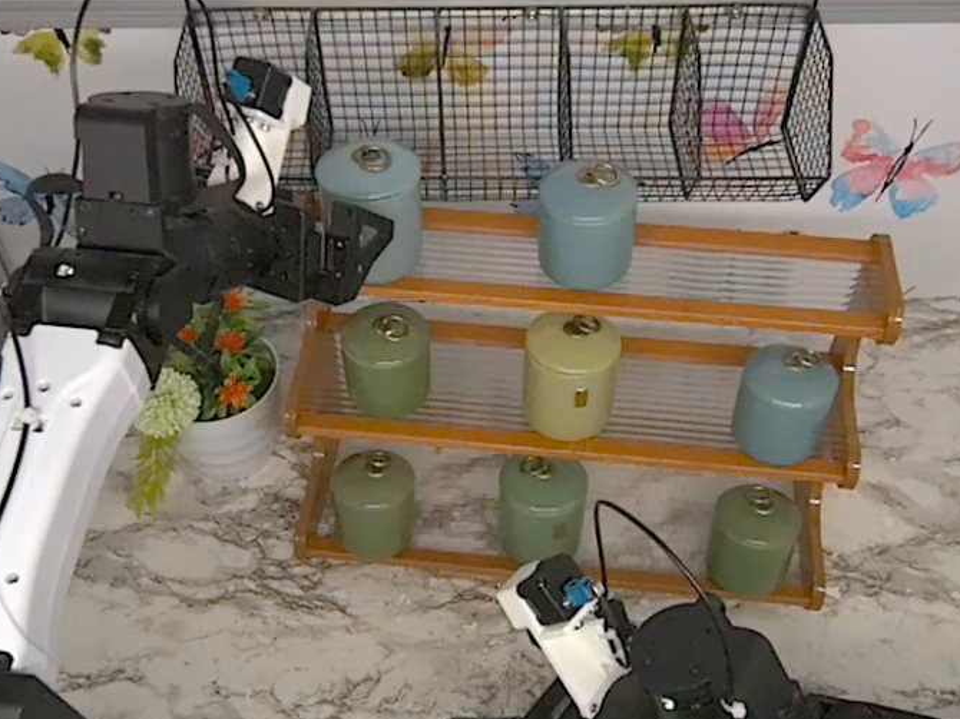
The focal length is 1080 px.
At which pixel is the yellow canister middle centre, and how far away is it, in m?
(570, 355), 0.881 m
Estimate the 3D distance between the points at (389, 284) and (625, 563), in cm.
37.7
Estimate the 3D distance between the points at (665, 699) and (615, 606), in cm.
16.3
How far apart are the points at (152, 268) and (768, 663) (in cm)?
38.1
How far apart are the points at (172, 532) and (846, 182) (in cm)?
77.9
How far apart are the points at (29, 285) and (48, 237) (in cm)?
5.7
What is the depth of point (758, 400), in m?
0.88
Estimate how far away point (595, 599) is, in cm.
61.2
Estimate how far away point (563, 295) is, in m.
0.85
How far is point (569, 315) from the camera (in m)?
0.88
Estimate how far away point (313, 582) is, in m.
1.02
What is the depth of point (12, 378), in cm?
53.4
